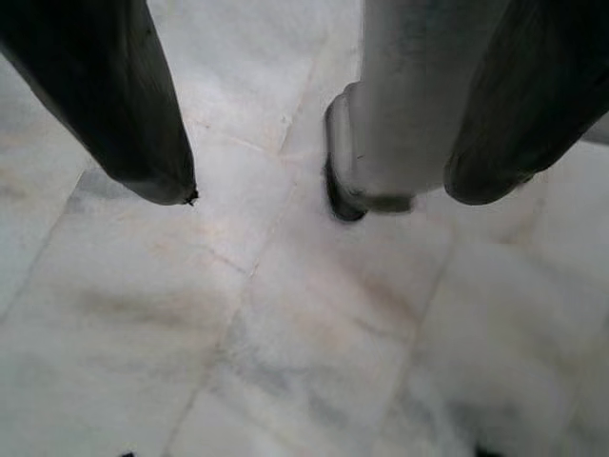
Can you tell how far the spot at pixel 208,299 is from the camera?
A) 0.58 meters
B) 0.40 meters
A

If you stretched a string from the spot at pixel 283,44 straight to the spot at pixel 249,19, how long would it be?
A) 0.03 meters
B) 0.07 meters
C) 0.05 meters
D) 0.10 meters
B

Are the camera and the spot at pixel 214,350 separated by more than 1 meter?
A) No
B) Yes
A

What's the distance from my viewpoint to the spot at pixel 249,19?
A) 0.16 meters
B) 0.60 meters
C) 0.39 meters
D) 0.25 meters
B

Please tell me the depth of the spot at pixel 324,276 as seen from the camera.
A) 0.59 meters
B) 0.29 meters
A

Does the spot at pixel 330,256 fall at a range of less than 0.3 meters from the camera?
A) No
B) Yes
A

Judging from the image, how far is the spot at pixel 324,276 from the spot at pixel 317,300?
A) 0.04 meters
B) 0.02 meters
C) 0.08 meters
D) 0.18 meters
A

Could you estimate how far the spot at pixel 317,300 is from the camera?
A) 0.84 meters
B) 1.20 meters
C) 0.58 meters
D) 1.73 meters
C

